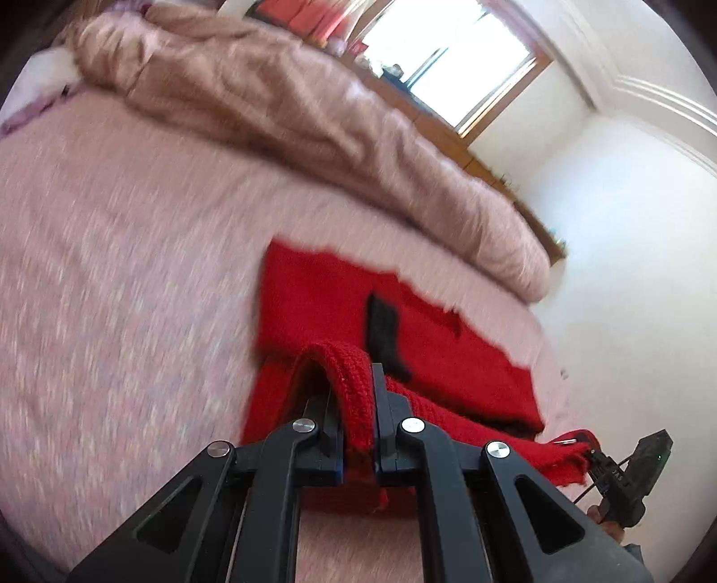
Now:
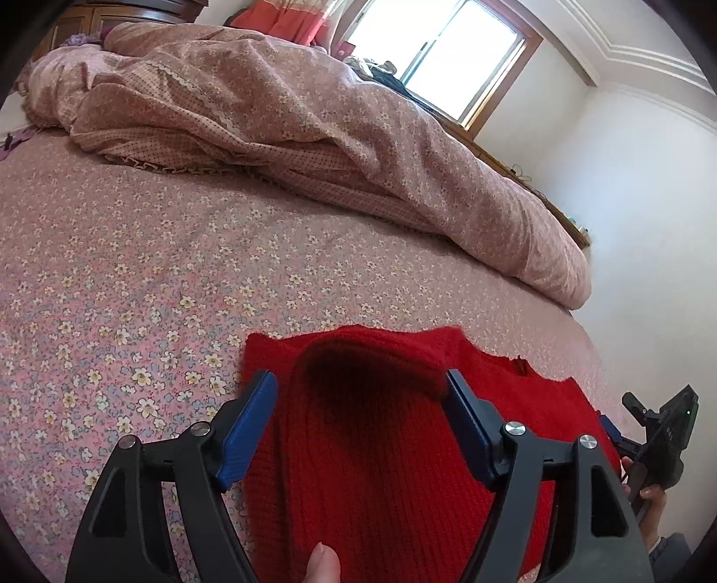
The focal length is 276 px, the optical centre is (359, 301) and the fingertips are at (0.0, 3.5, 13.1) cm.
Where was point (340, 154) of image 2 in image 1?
[337, 147]
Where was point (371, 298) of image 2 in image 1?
[342, 247]
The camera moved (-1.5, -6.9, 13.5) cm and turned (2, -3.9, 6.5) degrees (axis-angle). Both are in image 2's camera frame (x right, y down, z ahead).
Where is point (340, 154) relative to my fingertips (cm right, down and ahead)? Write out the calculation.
In image 1: (337, 147)
Lens distortion: too large to triangulate
Estimated depth: about 29.7 cm
Right of the camera: about -2.2 cm
Down from the camera: about -17.5 cm
From the fingertips = (right, down, depth) - fingertips = (-2.2, -17.5, 29.7) - (0.0, 3.5, 13.1) = (-2.2, -21.0, 16.6) cm
Would the fingertips close on that exact spot? no
